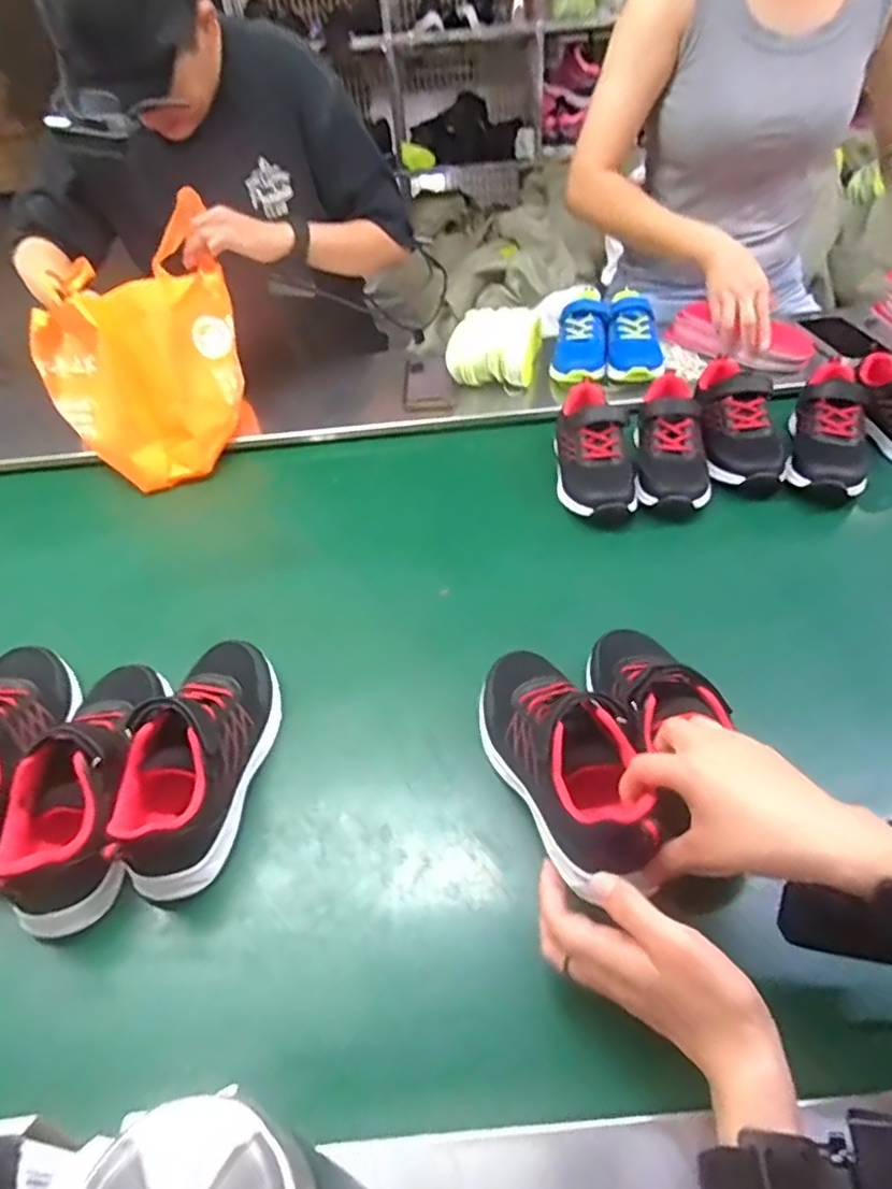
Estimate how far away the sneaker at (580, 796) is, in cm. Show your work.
Opposite edges: (500, 657), (650, 892)
Actual size parallel to the image plane ≈ 20.8 cm
Size in the image = √((650 − 500)² + (892 − 657)²) = 279 px
Focal length ≈ 650 px
Depth = focal length × actual size / size in the image = 650 × 20.8 / 279 = 48.5 cm
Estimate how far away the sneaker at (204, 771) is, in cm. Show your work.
Opposite edges: (241, 641), (140, 896)
Actual size parallel to the image plane ≈ 22.0 cm
Size in the image = √((241 − 140)² + (896 − 641)²) = 274 px
Depth = focal length × actual size / size in the image = 650 × 22.0 / 274 = 52.2 cm
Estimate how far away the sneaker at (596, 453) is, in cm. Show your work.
Opposite edges: (591, 381), (598, 524)
Actual size parallel to the image plane ≈ 17.3 cm
Size in the image = √((598 − 591)² + (524 − 381)²) = 143 px
Depth = focal length × actual size / size in the image = 650 × 17.3 / 143 = 78.6 cm
